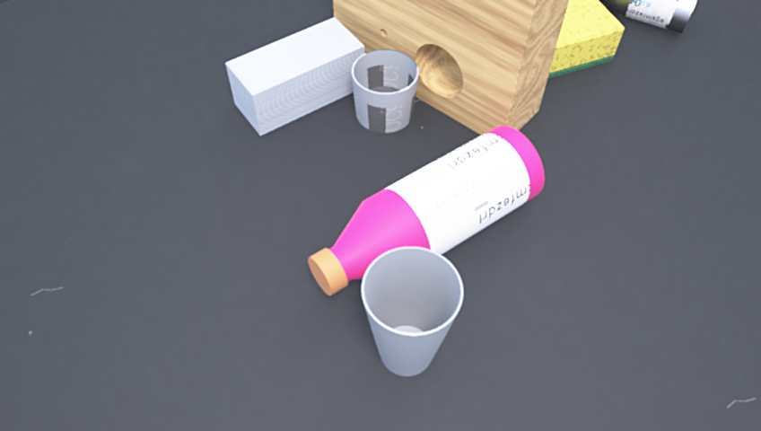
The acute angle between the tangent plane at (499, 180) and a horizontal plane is 39 deg.
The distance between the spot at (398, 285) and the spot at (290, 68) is 22 centimeters.
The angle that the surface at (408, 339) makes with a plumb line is 6 deg.
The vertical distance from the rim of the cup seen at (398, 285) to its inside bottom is 8 centimeters.
